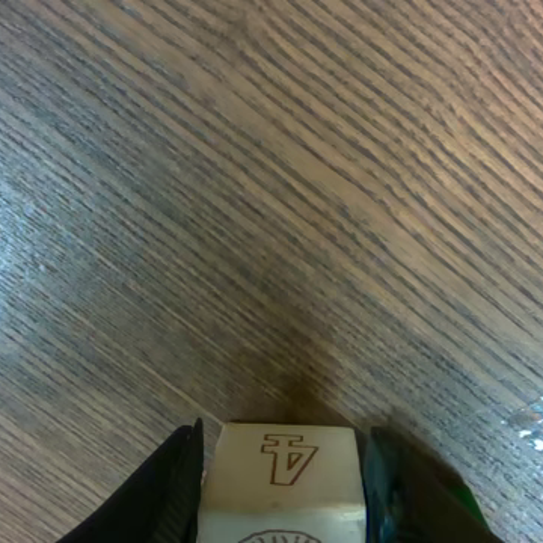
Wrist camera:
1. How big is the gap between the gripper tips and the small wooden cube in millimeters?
The fingertips are 9mm from the small wooden cube.
